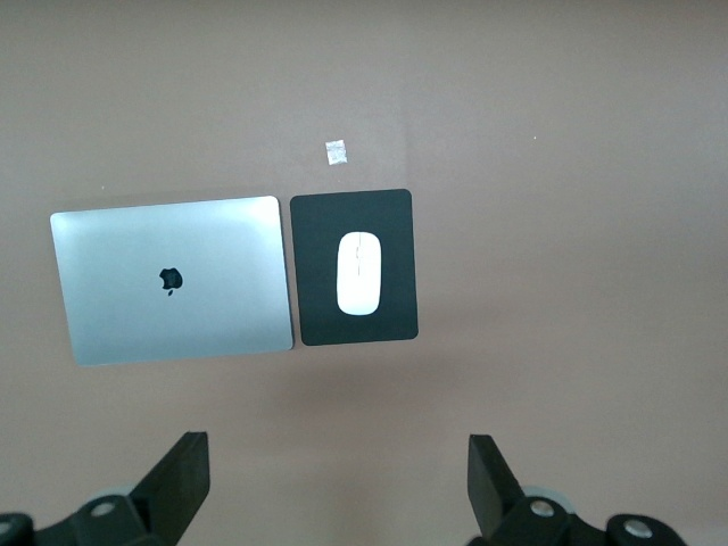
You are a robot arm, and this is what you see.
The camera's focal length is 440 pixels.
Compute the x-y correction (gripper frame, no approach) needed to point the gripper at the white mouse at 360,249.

Left: 0.1 cm and up: 6.2 cm.

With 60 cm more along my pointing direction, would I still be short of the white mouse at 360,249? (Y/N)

N.

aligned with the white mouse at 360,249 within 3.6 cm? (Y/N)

N.

